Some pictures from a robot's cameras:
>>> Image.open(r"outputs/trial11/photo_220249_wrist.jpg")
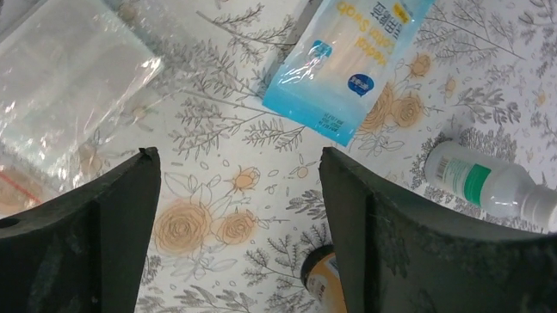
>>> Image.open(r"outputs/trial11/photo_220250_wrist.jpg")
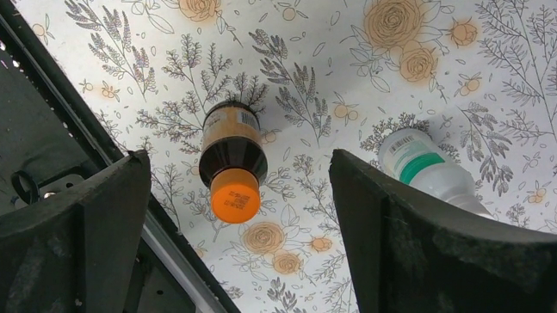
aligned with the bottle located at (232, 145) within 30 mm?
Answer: no
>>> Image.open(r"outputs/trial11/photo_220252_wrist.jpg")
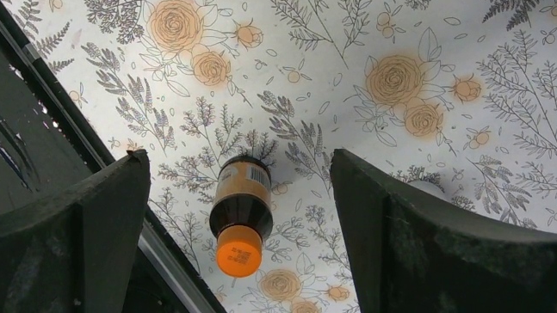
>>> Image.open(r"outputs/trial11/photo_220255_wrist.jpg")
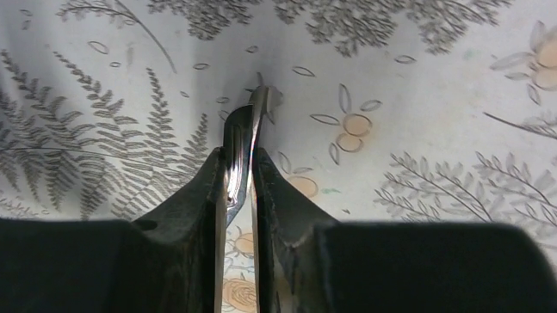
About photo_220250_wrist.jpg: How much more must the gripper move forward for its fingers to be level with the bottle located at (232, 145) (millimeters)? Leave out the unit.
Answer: 50
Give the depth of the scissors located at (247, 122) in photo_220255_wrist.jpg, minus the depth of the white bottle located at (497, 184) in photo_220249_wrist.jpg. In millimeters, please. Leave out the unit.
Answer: -139
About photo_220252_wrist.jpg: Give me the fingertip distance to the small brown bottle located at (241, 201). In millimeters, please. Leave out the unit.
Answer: 111
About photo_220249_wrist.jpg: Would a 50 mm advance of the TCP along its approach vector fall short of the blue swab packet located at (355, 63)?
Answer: yes
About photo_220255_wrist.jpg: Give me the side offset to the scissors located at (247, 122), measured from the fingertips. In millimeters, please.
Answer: right by 3
